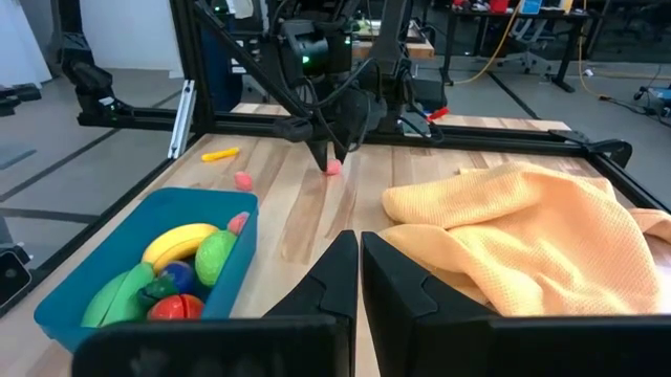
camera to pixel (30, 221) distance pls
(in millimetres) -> About 1827 millimetres.
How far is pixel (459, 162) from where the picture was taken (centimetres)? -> About 59.8 centimetres.
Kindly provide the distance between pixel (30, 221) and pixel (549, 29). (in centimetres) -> About 509.2 centimetres.
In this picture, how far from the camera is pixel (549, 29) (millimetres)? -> About 3951 millimetres.
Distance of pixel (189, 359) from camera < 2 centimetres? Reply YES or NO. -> NO.
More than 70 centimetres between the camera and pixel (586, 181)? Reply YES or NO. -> NO.
